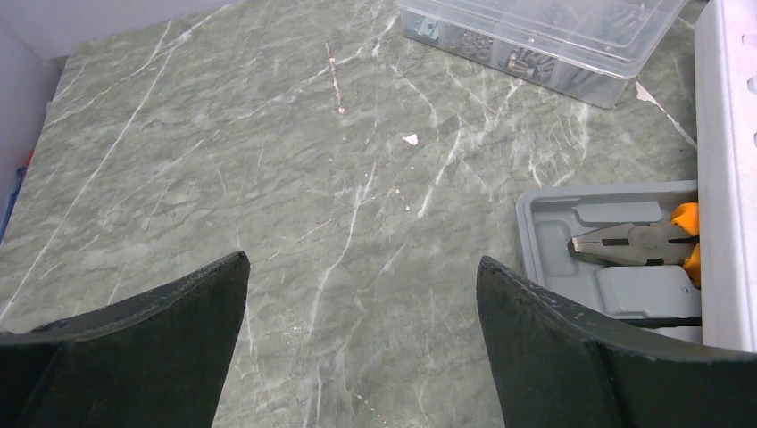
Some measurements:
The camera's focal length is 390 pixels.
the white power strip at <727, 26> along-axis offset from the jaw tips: 14.7cm.
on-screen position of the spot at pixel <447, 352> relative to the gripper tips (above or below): Below.
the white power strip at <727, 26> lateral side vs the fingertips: Right.
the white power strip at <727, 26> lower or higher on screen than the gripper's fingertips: Higher.
